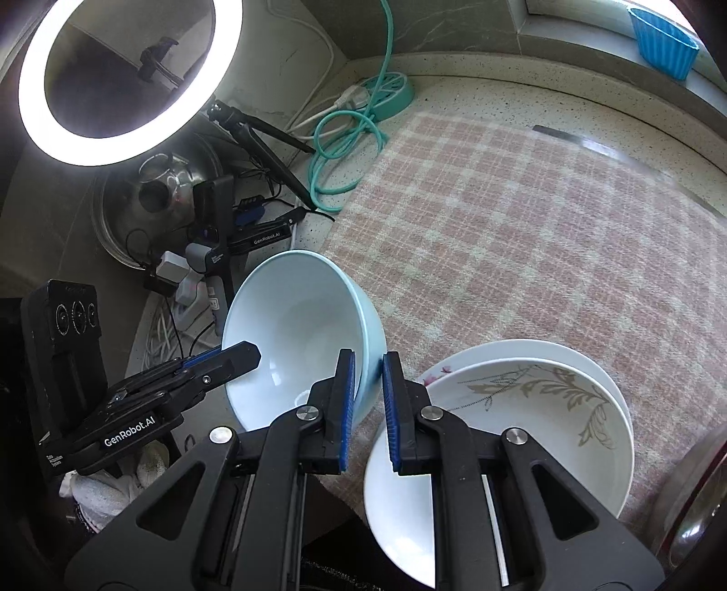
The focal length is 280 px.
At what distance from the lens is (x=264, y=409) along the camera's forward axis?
153 mm

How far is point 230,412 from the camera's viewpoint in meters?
0.36

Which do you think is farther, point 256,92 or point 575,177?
point 256,92

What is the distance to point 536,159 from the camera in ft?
0.72

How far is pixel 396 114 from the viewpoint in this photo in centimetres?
38.2

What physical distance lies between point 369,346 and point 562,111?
1.278 feet

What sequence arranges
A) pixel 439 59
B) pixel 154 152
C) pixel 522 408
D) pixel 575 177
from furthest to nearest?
pixel 154 152 → pixel 439 59 → pixel 575 177 → pixel 522 408

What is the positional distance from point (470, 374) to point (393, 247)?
150mm

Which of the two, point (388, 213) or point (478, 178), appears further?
point (388, 213)

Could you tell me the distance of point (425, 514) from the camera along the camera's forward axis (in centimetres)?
15.6

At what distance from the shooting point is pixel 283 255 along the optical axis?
15.5 cm

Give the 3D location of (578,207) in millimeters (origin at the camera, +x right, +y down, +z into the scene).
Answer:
(190, -71, 189)

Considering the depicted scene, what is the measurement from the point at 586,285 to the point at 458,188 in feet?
0.50

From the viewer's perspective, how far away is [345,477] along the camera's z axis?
22.1 cm

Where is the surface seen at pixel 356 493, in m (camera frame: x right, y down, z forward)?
(-0.008, 0.192, 0.211)

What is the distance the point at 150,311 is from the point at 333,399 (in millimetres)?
709

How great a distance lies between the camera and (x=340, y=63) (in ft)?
1.44
